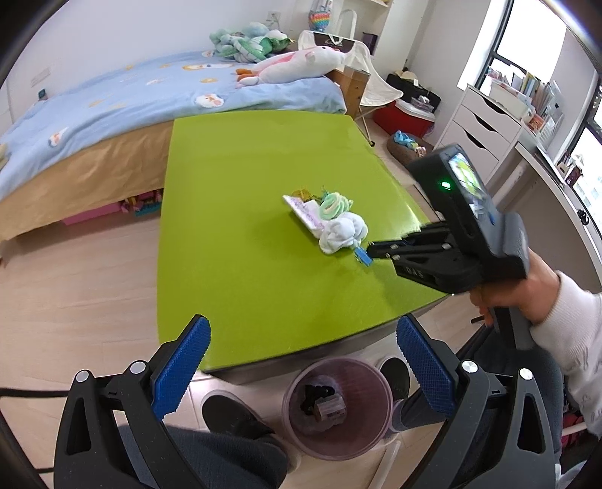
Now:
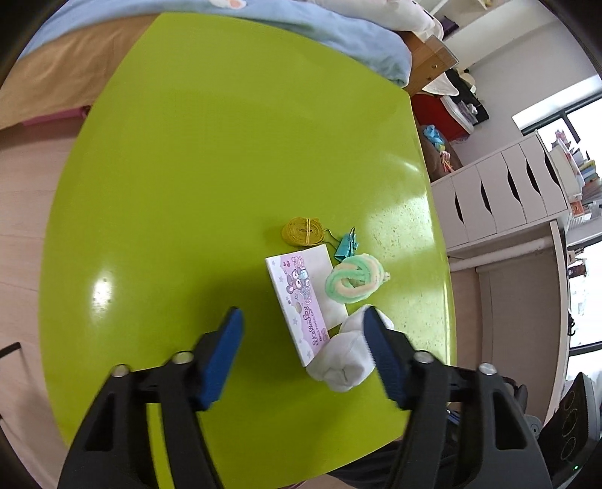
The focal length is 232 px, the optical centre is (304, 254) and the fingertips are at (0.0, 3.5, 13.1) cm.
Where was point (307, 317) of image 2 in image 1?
[310, 217]
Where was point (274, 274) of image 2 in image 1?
[288, 201]
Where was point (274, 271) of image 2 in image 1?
[288, 200]
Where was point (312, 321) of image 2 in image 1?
[313, 219]
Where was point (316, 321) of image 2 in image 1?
[316, 220]
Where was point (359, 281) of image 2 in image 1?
[331, 203]
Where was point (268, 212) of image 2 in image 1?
[278, 191]
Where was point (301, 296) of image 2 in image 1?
[304, 210]
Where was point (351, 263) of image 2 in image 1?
[327, 199]
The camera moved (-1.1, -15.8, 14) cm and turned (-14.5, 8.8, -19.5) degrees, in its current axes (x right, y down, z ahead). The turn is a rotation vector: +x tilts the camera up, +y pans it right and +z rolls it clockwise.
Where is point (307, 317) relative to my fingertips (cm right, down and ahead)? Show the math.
Same point in image 1: (310, 217)
Lens distortion: small
Corrected for the turn = (310, 217) rotated by (14.5, -8.8, 19.5) degrees = (297, 152)
Disparity in y = 152 - 317 = -165 px
Pixels from centre = 152 - 254 = -102 px
Depth = (focal length * move down - pixels from centre * move ahead) / disparity = (232 * (-15.8) - (-102) * 14) / (-165) = (-3665.6 - (-1428)) / (-165) = -2237.6 / (-165) = 13.6 cm
Right of the camera = (x - centre x) * depth / focal length = (307 - 304) * 13.6 / 232 = 0.2 cm
Down from the camera = (y - centre y) * depth / focal length = (317 - 254) * 13.6 / 232 = 3.7 cm
From the fingertips = (right, down, depth) - fingertips = (0.2, 3.7, 13.6) - (0.0, 3.5, 13.1) = (0.2, 0.2, 0.5) cm
Between the fingers? yes
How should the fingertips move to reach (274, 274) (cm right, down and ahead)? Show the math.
Same point in image 1: (288, 201)
Lens distortion: small
Corrected for the turn = (288, 201) rotated by (14.5, -8.8, 19.5) degrees = (280, 124)
Disparity in y = 124 - 274 = -150 px
Pixels from centre = 124 - 254 = -130 px
Depth = (focal length * move down - pixels from centre * move ahead) / disparity = (232 * (-15.8) - (-130) * 14) / (-150) = (-3665.6 - (-1820)) / (-150) = -1845.6 / (-150) = 12.3 cm
Right of the camera = (x - centre x) * depth / focal length = (274 - 304) * 12.3 / 232 = -1.6 cm
Down from the camera = (y - centre y) * depth / focal length = (274 - 254) * 12.3 / 232 = 1.1 cm
From the fingertips = (right, down, depth) - fingertips = (-1.6, 1.1, 12.3) - (0.0, 3.5, 13.1) = (-1.6, -2.4, -0.8) cm
Between the fingers? no
